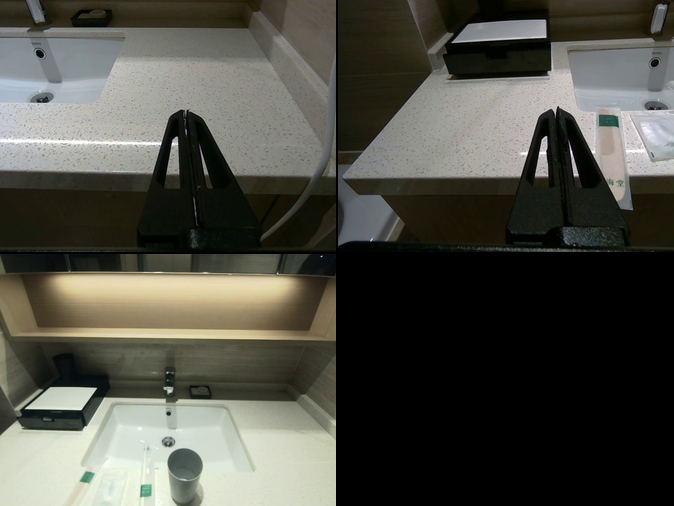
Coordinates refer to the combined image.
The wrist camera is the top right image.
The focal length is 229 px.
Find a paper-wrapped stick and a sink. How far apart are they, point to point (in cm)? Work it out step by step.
Paper-wrapped stick: at (611, 150), depth ≈ 30.3 cm
Sink: at (663, 70), depth ≈ 62.4 cm
Gap in the image plane ≈ 31.1 cm
Depth gap = 62.4 − 30.3 = 32.1 cm
Distance = √(gap in the image plane² + depth gap²) = √(31.1² + 32.1²) = 44.7 cm
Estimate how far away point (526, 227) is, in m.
0.071
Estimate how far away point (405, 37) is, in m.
0.495
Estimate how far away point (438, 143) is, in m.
0.344
